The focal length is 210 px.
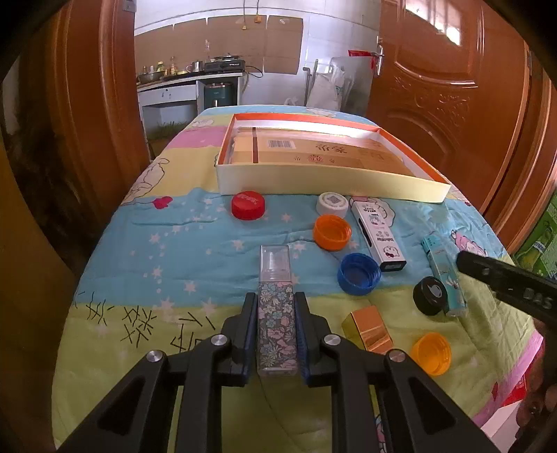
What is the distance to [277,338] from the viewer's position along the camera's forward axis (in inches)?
3.87

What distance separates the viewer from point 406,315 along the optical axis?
0.125 metres

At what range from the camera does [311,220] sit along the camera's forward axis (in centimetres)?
18.7

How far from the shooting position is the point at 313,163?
259mm

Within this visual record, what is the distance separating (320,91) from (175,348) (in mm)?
1680

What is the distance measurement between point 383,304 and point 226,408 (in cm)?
11.9

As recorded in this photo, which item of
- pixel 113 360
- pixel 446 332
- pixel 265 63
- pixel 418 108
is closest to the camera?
pixel 113 360

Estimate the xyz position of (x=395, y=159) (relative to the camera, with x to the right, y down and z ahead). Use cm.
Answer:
(20.7, -14.6, 30.9)

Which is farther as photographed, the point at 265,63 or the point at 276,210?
the point at 265,63

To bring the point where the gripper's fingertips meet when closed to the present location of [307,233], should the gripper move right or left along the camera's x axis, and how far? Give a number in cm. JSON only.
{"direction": "right", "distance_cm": 2.5}

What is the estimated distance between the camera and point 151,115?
54.42 inches

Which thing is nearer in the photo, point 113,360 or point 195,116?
point 113,360

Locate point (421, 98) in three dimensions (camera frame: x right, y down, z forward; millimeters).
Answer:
(561, -564, 539)

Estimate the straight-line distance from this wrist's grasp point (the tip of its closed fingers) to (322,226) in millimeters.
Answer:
72

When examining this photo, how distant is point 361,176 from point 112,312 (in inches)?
9.77

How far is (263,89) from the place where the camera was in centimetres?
163.0

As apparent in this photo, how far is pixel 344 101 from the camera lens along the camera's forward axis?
133.5 centimetres

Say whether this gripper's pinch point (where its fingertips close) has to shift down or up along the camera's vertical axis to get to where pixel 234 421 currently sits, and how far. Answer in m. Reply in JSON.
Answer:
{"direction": "down", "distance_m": 0.055}

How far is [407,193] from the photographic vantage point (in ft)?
0.720

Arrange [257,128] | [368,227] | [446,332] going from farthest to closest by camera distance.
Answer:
1. [257,128]
2. [368,227]
3. [446,332]

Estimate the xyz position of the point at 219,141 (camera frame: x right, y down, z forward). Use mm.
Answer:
(-93, -165, 308)

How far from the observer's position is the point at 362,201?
0.215 metres

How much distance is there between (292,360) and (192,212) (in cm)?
14.8

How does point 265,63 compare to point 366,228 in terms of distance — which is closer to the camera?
point 366,228

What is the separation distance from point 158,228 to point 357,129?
1.308ft

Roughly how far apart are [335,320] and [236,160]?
21.6 cm

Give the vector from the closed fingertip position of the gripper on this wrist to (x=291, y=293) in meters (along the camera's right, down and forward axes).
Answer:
(0.008, -0.008, -0.016)
